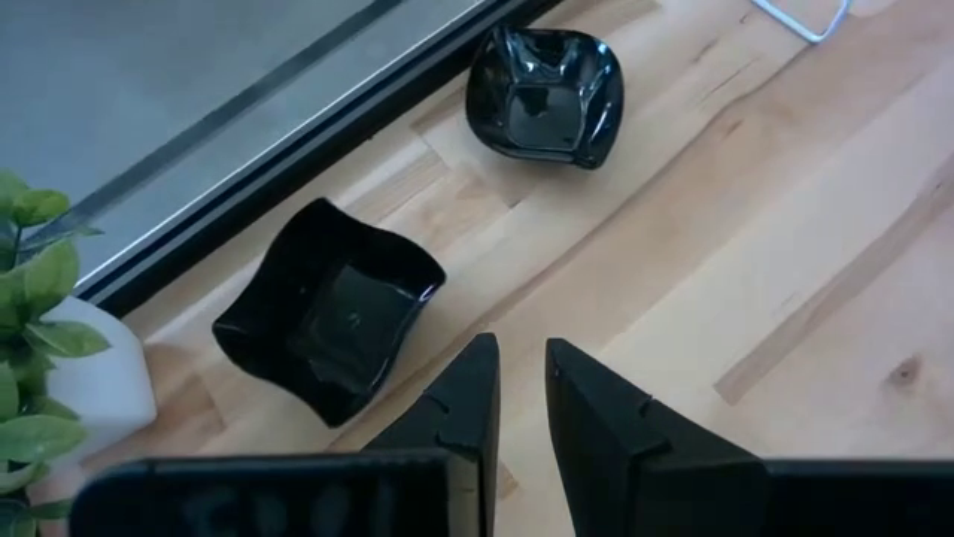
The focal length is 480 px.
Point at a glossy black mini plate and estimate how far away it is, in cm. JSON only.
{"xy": [313, 327], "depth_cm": 25.2}
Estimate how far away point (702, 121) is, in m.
0.27
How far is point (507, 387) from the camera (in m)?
0.23
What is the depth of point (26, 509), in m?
0.17
